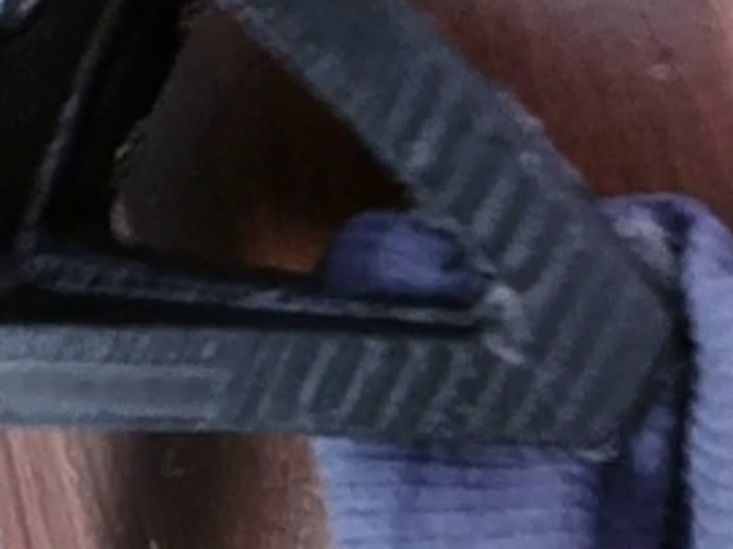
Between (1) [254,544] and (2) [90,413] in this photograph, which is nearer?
(2) [90,413]

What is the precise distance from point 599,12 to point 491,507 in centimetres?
5.5

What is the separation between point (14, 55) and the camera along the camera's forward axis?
6.7 cm

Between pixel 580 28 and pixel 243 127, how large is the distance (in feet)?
0.175

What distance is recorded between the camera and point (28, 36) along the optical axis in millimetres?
68

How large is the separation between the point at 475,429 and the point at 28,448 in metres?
0.117

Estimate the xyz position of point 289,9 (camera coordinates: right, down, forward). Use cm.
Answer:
(-0.6, -1.9, 6.6)

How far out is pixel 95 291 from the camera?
7.8 cm

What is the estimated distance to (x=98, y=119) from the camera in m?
0.091

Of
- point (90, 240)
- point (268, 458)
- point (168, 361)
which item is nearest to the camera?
point (168, 361)

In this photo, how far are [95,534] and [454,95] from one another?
0.368ft

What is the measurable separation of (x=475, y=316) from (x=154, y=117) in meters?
0.086

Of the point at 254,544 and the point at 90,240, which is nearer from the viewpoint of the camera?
the point at 90,240

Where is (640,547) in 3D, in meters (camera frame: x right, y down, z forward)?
(0.026, 0.026, 0.081)

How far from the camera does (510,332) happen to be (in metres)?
0.075

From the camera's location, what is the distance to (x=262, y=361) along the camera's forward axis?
0.241 feet

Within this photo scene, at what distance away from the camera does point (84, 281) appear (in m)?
0.080

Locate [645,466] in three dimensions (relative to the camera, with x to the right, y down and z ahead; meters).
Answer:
(0.026, 0.018, 0.081)

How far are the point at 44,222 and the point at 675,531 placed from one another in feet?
0.223

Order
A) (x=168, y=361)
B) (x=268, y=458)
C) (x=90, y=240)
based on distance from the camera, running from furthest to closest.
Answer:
(x=268, y=458)
(x=90, y=240)
(x=168, y=361)

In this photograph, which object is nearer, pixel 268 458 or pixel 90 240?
pixel 90 240

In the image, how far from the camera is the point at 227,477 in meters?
0.128

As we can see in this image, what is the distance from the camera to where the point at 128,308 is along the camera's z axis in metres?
0.076
